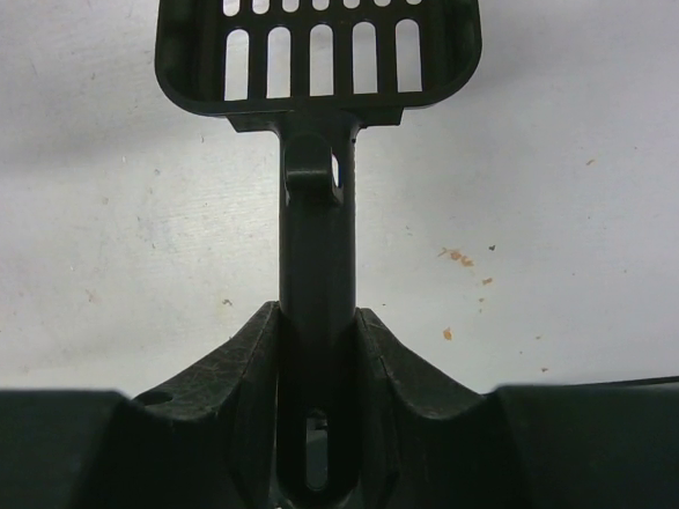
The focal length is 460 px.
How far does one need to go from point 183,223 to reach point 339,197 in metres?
0.204

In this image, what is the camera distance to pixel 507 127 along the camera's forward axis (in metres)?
0.268

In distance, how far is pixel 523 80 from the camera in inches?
10.14

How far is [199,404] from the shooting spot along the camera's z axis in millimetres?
68

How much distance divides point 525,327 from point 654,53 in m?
0.182

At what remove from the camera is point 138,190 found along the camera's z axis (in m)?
0.292

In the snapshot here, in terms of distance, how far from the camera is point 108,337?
13.47 inches

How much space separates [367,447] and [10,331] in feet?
1.175

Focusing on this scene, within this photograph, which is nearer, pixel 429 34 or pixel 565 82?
pixel 429 34

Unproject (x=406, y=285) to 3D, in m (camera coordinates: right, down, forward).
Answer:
(0.046, 0.021, 0.314)

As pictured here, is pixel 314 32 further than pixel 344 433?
Yes

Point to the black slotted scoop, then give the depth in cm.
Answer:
[319,51], 25.5 cm

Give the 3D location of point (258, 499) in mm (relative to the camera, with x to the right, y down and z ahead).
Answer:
(-16, 49, 90)

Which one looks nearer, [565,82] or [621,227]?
[565,82]

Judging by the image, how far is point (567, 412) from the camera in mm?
34

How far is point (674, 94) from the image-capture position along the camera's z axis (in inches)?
10.16

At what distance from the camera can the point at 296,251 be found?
12.5cm

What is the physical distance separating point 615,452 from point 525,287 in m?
0.300
